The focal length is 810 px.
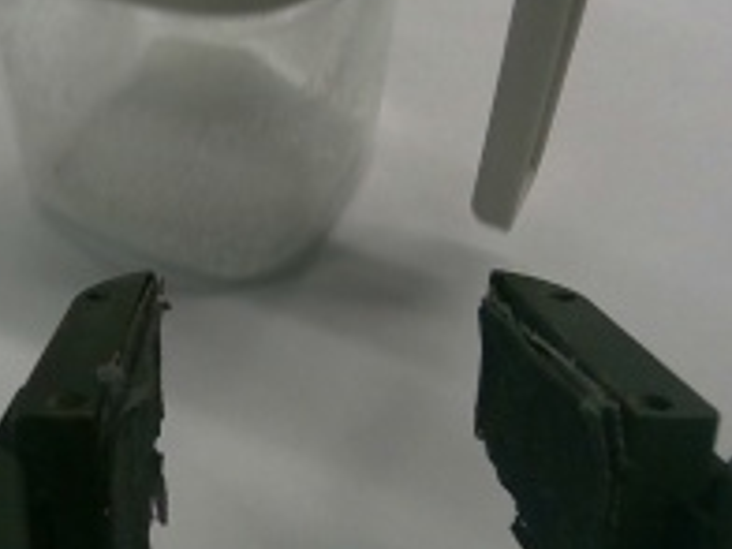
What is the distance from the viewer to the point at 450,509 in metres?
0.151

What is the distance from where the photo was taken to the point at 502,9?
0.834 ft

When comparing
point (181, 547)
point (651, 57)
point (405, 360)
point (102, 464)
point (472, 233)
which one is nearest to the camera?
point (102, 464)

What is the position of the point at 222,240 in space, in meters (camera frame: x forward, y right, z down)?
(0.183, -0.033, -0.008)

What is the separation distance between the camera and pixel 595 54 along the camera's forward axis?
0.803 feet

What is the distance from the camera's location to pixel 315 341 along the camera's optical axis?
0.170 m

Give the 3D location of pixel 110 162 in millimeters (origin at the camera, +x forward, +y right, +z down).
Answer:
(194, -63, -28)

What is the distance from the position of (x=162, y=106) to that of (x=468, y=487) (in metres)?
0.123

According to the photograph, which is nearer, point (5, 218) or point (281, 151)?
point (5, 218)

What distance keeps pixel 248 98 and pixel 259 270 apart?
5.9 cm

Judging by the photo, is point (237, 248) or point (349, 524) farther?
point (237, 248)

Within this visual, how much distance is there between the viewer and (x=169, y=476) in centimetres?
14.7

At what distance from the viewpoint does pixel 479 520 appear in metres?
0.151

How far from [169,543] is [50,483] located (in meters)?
0.077

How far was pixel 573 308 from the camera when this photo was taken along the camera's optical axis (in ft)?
0.305

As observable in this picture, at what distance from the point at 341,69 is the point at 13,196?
9.6cm

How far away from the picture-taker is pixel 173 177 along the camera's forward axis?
194 mm

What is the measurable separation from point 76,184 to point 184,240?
32 millimetres

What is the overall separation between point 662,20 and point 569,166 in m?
0.077

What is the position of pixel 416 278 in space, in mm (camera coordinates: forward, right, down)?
(184, 10, 1)

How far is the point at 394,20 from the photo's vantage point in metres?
0.245

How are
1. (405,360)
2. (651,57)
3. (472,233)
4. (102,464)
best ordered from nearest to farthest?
(102,464), (405,360), (472,233), (651,57)

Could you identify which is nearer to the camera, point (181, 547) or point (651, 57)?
point (181, 547)
